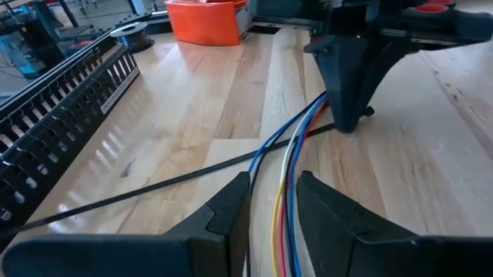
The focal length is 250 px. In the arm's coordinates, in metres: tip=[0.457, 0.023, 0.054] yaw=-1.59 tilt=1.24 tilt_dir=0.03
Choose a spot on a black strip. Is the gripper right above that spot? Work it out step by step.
Black strip: at (197, 173)
Going straight down, the gripper lands at: (280, 252)
Error right in the image ≈ -0.061 m
Error up in the image ≈ 0.069 m
Image right, in the arm's axes = (cos(yaw), sin(yaw)) = (cos(-1.59), sin(-1.59)) = (-0.019, -1.000)
Image up, in the arm's axes = (-sin(yaw), cos(yaw)) = (1.000, -0.019)
Move = error right × image right + error up × image up = -0.061 × (-0.019, -1.000) + 0.069 × (1.000, -0.019) = (0.070, 0.060) m
New position = tip + move = (0.457, 0.023) + (0.070, 0.060) = (0.527, 0.083) m
Length of the move = √(0.070² + 0.060²) = 0.092 m
Lined up (within 0.02 m)? 0.092 ≥ 0.02, so no
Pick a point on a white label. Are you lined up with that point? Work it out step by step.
White label: at (106, 106)
Going straight down, the gripper lands at: (280, 252)
Error right in the image ≈ -0.188 m
Error up in the image ≈ 0.182 m
Image right, in the arm's axes = (cos(yaw), sin(yaw)) = (cos(-1.59), sin(-1.59)) = (-0.019, -1.000)
Image up, in the arm's axes = (-sin(yaw), cos(yaw)) = (1.000, -0.019)
Move = error right × image right + error up × image up = -0.188 × (-0.019, -1.000) + 0.182 × (1.000, -0.019) = (0.186, 0.185) m
New position = tip + move = (0.457, 0.023) + (0.186, 0.185) = (0.643, 0.208) m
Length of the move = √(0.186² + 0.185²) = 0.262 m
Lined up (within 0.02 m)? 0.262 ≥ 0.02, so no
